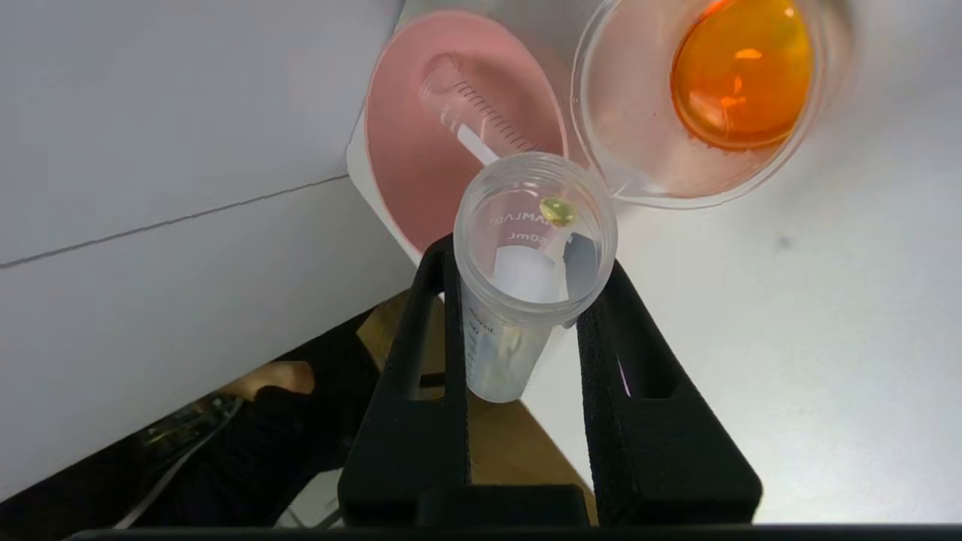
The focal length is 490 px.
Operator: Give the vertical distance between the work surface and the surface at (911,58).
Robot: 0.0 centimeters.
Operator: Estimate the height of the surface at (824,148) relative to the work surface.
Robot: 0.0 centimeters.
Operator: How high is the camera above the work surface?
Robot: 27.8 centimeters.
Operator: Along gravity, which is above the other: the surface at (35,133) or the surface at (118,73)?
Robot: The surface at (35,133).
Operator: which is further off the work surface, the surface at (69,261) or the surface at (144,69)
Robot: The surface at (69,261).
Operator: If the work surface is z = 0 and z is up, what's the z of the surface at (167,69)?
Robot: 16.2 centimeters.
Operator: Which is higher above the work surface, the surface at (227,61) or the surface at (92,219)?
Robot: The surface at (92,219).
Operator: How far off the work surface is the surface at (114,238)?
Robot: 19.7 centimeters.
